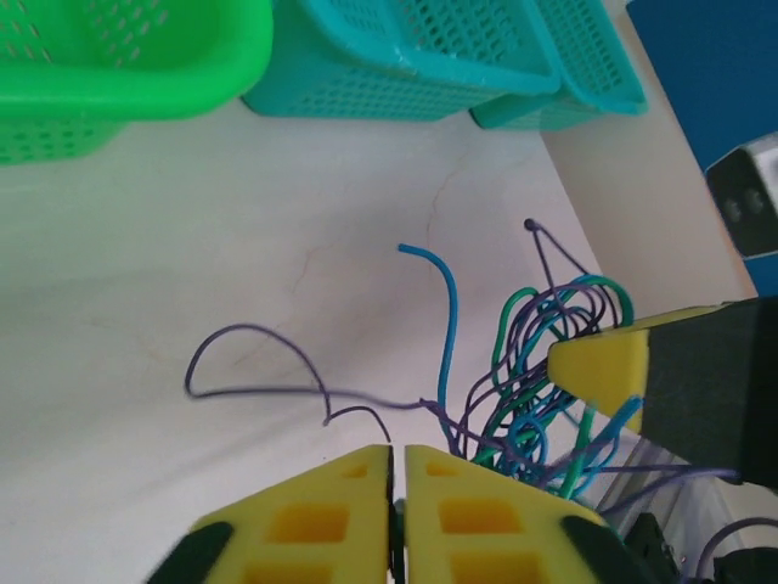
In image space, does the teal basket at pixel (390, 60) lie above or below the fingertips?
above
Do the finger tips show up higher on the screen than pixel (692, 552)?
yes
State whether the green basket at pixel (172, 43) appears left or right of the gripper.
left
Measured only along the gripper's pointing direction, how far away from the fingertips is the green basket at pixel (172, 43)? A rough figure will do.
about 6 inches
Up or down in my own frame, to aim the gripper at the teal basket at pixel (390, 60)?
up
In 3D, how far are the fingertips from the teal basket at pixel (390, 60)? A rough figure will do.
about 7 inches
